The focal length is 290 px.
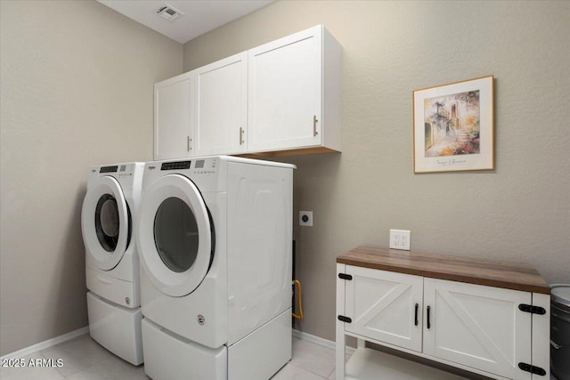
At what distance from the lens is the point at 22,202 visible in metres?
2.01

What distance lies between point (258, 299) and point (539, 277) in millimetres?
1360

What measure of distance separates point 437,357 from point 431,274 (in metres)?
0.40

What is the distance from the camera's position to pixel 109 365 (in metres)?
1.90

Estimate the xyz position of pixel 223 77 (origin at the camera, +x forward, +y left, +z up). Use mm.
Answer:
(2277, 487, 895)

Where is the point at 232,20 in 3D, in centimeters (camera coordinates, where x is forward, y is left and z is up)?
(263, 48, 157)

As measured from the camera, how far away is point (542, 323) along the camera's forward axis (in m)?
1.13

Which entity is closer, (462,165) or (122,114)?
(462,165)

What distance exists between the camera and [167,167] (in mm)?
1587

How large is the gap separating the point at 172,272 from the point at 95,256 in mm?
847

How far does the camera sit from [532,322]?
1151 millimetres

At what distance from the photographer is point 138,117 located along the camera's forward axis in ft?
8.87

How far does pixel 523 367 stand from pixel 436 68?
1.57 m

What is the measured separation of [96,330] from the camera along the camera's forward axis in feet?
6.89

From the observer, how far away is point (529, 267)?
144 centimetres

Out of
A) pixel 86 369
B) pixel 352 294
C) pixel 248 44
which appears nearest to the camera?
pixel 352 294

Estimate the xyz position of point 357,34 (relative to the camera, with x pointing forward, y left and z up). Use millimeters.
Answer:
(2012, -512, 1098)

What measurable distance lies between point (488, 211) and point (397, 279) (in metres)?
0.68

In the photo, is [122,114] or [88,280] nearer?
[88,280]

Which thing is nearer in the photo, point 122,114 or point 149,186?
point 149,186

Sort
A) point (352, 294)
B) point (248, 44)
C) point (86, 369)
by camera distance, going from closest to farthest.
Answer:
point (352, 294), point (86, 369), point (248, 44)

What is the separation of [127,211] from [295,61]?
1491 millimetres

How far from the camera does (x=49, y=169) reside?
2.14 meters
